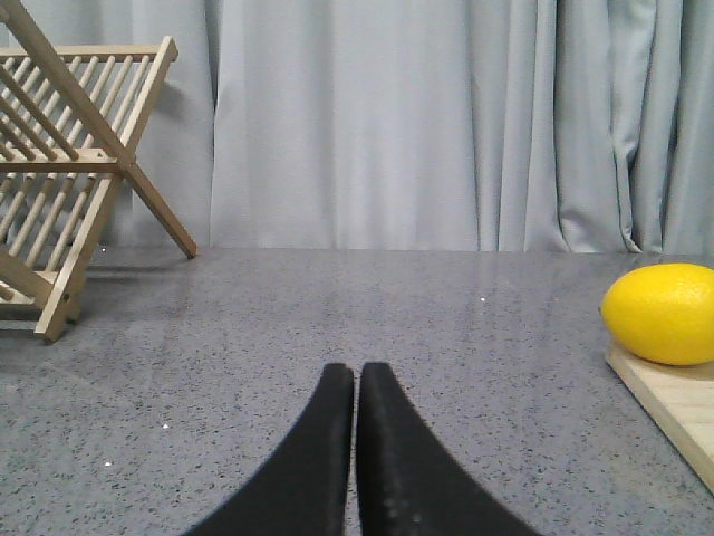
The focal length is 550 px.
* **range to point (270,147):** 737 mm
* **point (282,145) distance from viewpoint:** 737 mm
* **camera distance difference point (592,200) vs point (491,409):** 360 mm
* **est. distance point (491,409) to point (270,147):** 493 mm
* **straight-line distance point (422,61) to point (73,49):** 437 mm
* **point (73,49) depth estimate:** 693 mm
* **direct distance point (282,145)–point (528,214):** 339 mm
* **point (528,214) depth estimate:** 728 mm
